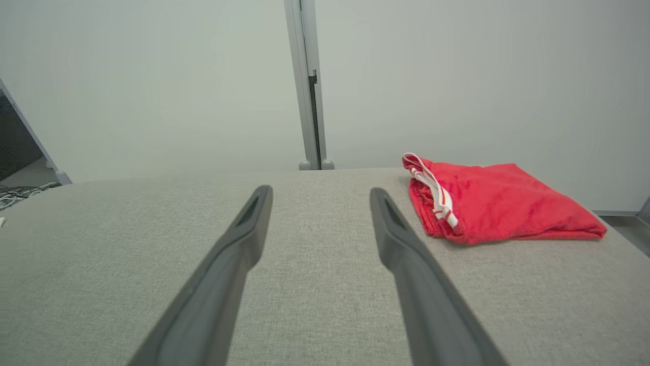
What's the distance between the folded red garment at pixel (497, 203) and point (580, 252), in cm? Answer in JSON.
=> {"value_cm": 9.7}
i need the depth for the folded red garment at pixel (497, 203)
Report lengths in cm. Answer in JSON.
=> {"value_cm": 30.2}
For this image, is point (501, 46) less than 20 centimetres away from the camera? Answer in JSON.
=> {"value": false}
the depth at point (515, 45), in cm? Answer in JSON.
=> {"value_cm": 54.5}
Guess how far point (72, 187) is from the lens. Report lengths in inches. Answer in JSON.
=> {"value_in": 20.7}
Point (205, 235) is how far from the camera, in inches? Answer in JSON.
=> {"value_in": 12.9}
